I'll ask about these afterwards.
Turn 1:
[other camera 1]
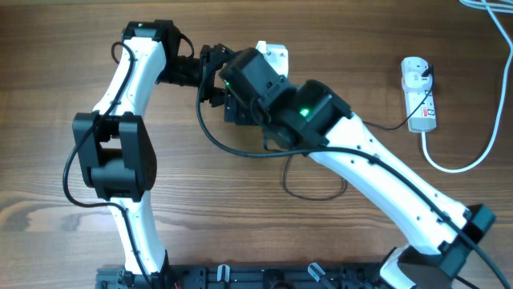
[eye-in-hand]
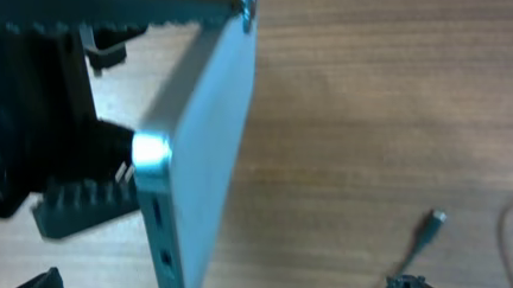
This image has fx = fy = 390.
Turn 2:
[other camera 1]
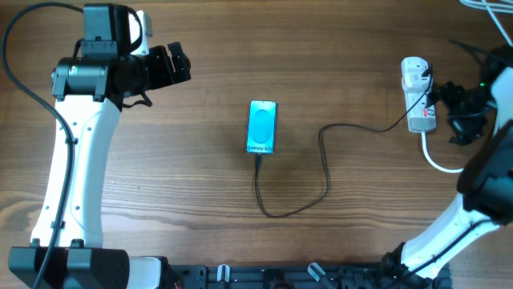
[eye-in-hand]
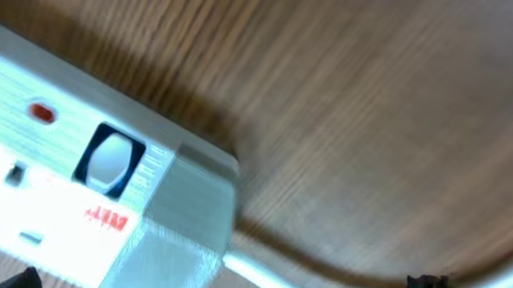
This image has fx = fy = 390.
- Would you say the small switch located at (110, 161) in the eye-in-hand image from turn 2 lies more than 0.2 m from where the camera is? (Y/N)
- N
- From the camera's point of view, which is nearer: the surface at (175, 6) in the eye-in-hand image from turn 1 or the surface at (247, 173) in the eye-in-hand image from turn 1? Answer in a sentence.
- Pretty sure it's the surface at (175, 6) in the eye-in-hand image from turn 1.
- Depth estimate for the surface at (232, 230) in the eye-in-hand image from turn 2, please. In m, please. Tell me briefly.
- Close to 0.149 m.
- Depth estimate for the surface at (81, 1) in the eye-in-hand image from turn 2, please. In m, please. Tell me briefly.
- Around 0.112 m.
